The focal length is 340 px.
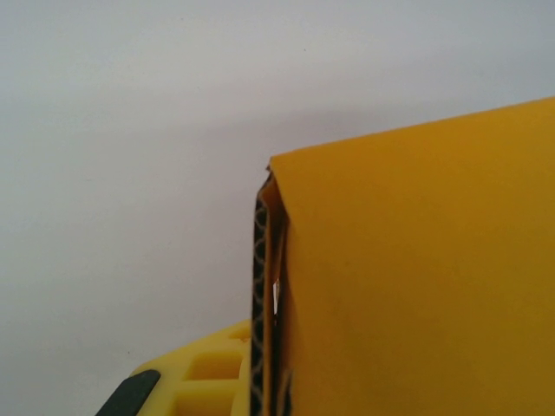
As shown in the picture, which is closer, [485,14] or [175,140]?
[175,140]

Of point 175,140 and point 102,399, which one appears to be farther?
point 175,140

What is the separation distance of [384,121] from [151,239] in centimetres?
21.6

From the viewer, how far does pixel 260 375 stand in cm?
6.2

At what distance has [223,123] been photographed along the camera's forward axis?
28.1 cm

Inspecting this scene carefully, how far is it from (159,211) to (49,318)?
90 mm

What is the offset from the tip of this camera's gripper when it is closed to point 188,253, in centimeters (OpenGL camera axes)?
(-5.9, 0.4, -13.3)

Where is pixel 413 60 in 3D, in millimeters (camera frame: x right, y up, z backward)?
(141, 150, -342)

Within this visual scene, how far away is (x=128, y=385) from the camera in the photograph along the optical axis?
0.198 feet

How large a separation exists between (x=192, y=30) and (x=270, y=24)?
8.0cm

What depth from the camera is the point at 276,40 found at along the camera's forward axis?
0.338 meters

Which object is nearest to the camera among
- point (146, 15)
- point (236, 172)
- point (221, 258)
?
point (221, 258)

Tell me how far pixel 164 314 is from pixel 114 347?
0.106ft

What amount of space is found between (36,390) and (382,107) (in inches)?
12.59

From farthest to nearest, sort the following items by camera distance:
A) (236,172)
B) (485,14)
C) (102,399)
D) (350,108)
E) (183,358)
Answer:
(485,14) > (350,108) > (236,172) > (102,399) > (183,358)

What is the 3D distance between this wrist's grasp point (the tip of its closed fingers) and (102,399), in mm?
148

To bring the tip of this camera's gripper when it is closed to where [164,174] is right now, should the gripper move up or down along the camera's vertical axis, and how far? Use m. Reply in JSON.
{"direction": "up", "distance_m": 0.059}

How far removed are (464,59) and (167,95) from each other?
300 mm

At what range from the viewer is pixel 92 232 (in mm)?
227

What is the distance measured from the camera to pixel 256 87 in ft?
0.998

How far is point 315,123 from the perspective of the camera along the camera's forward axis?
29.0 cm

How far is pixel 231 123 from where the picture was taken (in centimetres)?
28.2

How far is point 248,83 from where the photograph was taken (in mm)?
306

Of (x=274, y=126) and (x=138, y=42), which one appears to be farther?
(x=138, y=42)

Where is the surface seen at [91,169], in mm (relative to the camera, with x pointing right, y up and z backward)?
(-135, 29, -250)

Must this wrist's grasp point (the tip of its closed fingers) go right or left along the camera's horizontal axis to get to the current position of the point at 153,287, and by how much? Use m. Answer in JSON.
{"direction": "left", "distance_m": 0.078}

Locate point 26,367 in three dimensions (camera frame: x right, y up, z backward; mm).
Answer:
(-137, -89, -187)
